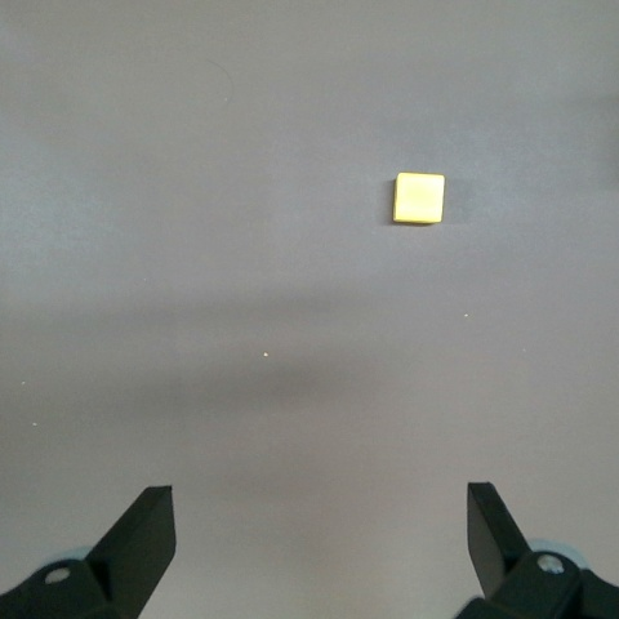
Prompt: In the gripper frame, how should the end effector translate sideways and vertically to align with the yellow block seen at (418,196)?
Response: right 8 cm, up 14 cm

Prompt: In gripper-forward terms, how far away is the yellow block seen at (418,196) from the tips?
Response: 38 cm

